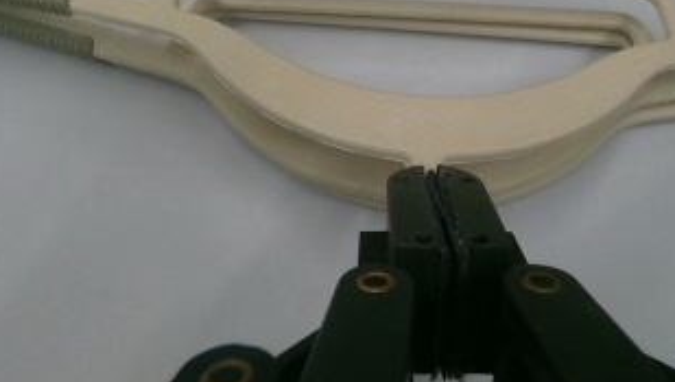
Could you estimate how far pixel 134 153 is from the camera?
150mm

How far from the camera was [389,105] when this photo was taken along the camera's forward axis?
0.339ft

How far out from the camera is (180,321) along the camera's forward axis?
13.2 centimetres

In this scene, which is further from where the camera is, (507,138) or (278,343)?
(278,343)

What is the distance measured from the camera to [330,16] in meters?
0.160

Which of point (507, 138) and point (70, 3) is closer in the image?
point (507, 138)

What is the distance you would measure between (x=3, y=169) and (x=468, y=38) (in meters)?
0.152

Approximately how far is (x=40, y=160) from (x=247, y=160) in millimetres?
63

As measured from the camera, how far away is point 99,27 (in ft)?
0.475

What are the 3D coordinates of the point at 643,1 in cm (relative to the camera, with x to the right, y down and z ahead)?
(10.8, -6.7, 15.6)

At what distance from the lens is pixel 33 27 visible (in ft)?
0.521

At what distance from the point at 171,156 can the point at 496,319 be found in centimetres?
11.1

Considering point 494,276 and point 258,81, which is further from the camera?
point 258,81

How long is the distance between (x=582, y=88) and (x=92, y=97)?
14.5 centimetres

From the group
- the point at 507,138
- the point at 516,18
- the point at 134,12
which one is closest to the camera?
the point at 507,138

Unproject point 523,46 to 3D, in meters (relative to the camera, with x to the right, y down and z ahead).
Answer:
(0.062, -0.048, 0.153)

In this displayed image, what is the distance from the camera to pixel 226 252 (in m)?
0.138

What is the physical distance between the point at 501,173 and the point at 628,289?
0.169ft

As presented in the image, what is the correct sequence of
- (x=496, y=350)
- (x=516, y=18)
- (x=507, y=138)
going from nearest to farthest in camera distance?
(x=496, y=350), (x=507, y=138), (x=516, y=18)

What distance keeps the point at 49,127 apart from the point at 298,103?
0.097 metres

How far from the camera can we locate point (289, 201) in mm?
141

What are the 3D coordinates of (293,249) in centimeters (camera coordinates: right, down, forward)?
(-1.2, 1.7, 13.6)

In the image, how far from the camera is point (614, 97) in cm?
10.4
